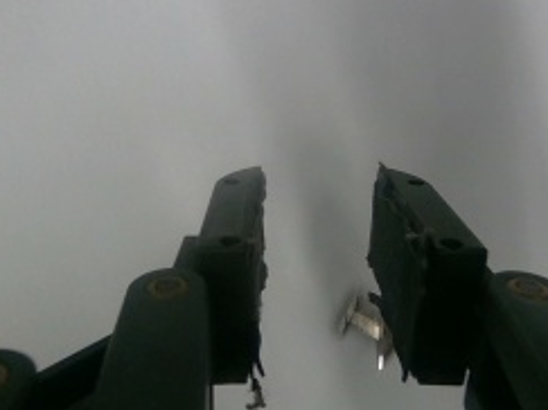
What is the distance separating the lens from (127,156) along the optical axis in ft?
0.511

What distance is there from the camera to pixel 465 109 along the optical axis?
0.523 feet

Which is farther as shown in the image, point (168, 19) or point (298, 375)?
point (298, 375)

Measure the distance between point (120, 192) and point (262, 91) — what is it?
2.22 inches

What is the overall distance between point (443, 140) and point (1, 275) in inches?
6.07

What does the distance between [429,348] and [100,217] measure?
0.385 ft

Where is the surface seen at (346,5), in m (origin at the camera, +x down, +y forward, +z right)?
(-0.061, 0.148, 0.022)

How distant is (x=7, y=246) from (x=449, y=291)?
14.4cm

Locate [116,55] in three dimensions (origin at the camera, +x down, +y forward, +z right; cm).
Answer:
(-4.6, 14.8, -4.8)

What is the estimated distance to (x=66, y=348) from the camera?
17.2 cm

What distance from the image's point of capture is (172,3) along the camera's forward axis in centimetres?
14.5

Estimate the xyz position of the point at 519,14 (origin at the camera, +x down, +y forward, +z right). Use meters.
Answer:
(-0.060, 0.153, 0.078)

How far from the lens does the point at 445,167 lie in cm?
16.4

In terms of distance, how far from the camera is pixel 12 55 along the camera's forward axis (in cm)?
14.6

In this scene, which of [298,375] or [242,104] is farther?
[298,375]

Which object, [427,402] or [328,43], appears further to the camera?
[427,402]

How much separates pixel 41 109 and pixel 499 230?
0.515 ft

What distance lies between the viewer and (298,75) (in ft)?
0.502

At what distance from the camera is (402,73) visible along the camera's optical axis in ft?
0.509

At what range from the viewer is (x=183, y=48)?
0.487ft

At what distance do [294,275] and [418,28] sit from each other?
0.090 metres
